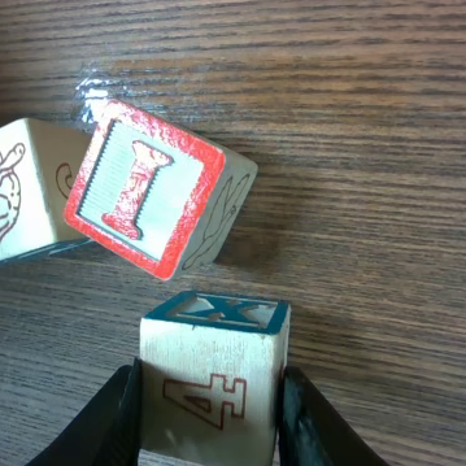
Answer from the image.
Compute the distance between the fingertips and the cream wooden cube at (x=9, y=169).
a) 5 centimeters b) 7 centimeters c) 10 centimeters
b
